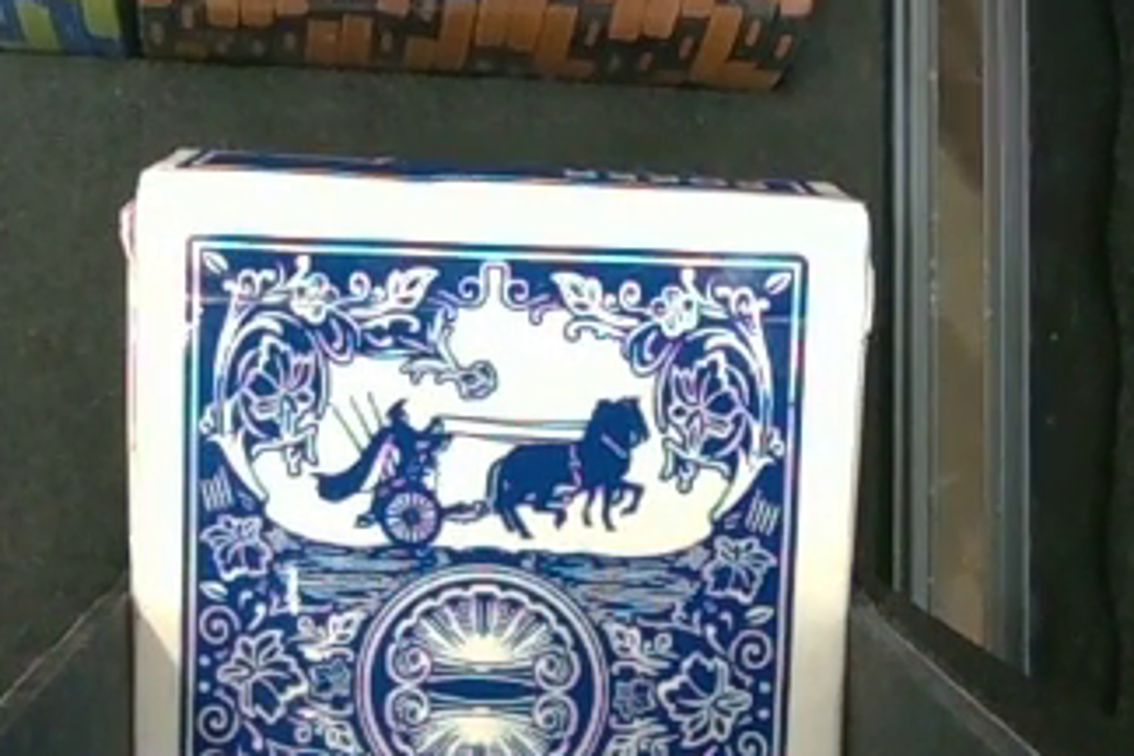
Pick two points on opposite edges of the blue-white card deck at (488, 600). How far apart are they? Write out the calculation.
Actual size: about 6.1 cm
Edge pixels: (136, 596), (843, 605)
Size in pixels = sqrt((843 - 136)^2 + (605 - 596)^2) = 707 px
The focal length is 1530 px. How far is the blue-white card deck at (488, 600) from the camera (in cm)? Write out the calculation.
Distance = focal length * actual size / size in pixels = 1530 * 6.1 / 707 = 13.2 cm
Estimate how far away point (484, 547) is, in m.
0.132
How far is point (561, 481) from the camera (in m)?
0.131
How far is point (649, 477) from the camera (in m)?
0.130
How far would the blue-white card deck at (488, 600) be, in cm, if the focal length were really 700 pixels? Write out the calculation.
Distance = focal length * actual size / size in pixels = 700 * 6.1 / 707 = 6.0 cm
